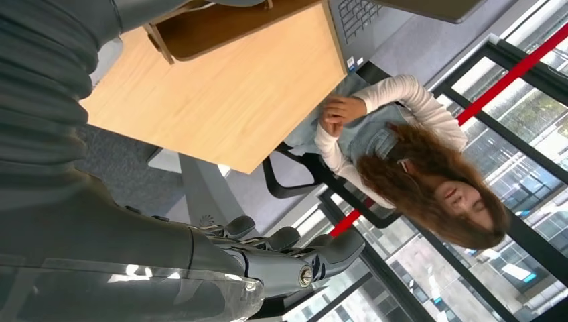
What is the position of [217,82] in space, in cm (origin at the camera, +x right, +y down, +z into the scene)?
(-10.4, -13.0, 45.7)

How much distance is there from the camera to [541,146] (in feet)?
10.047

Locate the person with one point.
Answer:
[402,154]

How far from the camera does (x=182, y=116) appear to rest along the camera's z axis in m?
0.464

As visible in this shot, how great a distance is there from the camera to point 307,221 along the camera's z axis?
4354 millimetres

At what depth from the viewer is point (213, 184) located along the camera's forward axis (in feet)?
4.928

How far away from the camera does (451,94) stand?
3.769 meters

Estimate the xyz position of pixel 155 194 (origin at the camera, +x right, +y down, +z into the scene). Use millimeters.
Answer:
(-861, 197, 1945)

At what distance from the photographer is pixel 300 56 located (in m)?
0.530

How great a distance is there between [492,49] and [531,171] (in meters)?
1.581

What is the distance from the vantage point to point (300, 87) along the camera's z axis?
0.601 meters

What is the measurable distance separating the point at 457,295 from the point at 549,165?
168.3 centimetres

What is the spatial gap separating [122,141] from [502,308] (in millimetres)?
3709

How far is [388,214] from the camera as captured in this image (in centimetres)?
129.0

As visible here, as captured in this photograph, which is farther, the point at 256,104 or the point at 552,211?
the point at 552,211

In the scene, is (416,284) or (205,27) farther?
(416,284)

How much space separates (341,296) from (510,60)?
3544 millimetres

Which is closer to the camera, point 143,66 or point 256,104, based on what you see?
point 143,66
